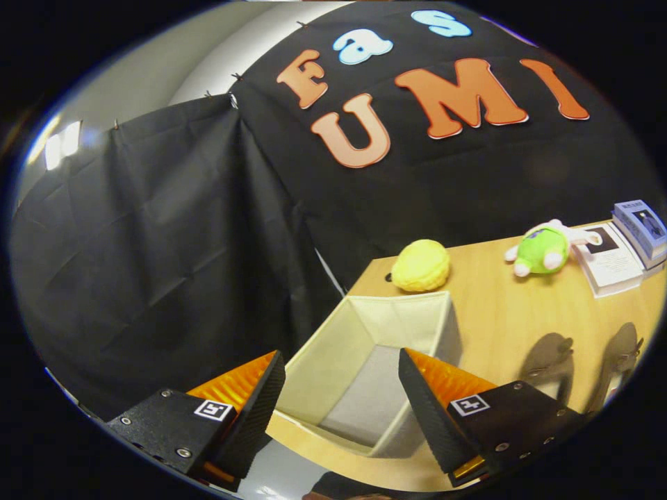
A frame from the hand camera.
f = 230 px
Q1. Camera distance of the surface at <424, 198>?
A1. ~0.724 m

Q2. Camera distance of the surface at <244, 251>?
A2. ~0.821 m

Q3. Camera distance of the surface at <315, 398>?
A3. ~0.286 m

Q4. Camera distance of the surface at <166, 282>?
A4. ~0.634 m

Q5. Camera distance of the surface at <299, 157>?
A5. ~0.916 m

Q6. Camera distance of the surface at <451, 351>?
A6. ~0.249 m

